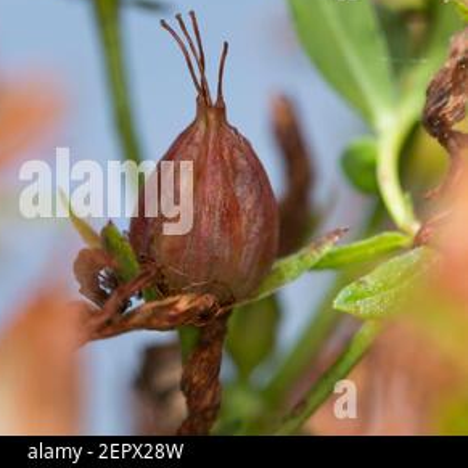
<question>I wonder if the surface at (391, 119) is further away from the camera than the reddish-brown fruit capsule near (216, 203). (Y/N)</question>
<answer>Y</answer>
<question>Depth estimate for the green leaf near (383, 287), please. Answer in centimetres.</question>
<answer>12.5 centimetres</answer>
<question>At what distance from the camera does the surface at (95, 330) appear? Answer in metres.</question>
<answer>0.124 metres</answer>
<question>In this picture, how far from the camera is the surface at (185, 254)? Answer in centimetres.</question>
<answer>12.3 centimetres</answer>
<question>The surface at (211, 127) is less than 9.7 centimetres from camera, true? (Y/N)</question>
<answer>N</answer>
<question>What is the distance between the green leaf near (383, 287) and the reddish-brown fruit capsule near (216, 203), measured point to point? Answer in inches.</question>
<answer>0.4 inches</answer>
